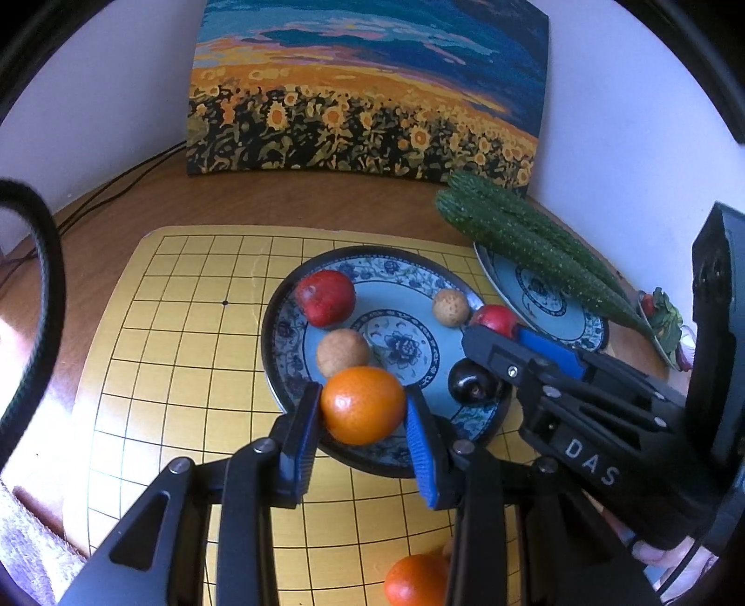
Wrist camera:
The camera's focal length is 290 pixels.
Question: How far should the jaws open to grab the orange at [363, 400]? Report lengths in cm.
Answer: 3.2 cm

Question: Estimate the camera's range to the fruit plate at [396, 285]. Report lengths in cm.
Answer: 19.5 cm

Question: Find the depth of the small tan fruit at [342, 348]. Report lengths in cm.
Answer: 13.0 cm

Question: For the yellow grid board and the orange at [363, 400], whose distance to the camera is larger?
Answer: the yellow grid board

